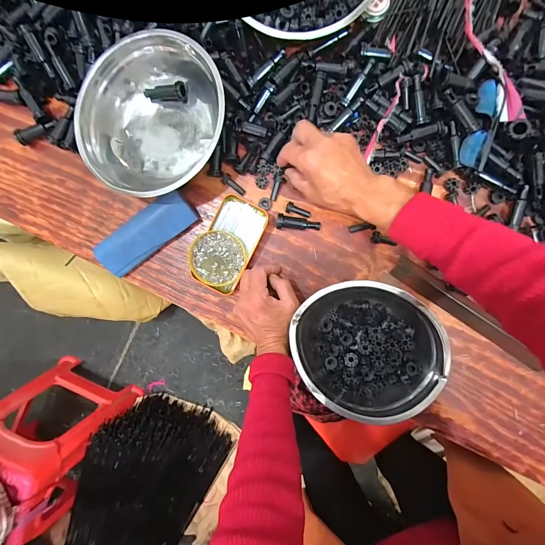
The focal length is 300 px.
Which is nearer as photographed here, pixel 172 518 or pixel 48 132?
pixel 48 132

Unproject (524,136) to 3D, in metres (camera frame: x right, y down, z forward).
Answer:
(0.328, -0.176, 0.390)

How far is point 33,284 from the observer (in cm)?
89.8

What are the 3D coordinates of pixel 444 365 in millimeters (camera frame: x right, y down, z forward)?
(239, 128, 416)

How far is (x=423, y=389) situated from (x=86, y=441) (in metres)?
1.076

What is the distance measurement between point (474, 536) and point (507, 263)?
0.318m

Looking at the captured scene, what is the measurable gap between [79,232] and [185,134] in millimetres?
237

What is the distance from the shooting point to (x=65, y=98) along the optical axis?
472 mm

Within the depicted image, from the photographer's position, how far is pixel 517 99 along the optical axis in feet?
1.296

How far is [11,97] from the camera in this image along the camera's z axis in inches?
19.11

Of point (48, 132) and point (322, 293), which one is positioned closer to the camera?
point (322, 293)

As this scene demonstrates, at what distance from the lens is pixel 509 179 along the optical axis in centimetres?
42.5

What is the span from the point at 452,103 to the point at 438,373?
1.221 feet

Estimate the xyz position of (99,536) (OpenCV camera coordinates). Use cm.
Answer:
(-66.6, 101.8, 115.6)

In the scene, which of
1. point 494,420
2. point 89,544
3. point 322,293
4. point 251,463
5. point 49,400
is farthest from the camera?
point 49,400

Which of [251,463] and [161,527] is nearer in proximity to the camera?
[251,463]

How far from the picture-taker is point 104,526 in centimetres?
114.6

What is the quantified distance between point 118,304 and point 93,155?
0.740m

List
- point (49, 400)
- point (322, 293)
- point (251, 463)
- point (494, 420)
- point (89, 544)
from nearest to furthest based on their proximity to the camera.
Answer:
point (251, 463) < point (322, 293) < point (494, 420) < point (89, 544) < point (49, 400)

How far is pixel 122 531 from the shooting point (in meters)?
1.193

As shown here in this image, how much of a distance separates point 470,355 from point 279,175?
0.402m

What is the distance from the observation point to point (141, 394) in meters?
1.306

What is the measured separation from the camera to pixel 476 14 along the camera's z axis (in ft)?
1.417
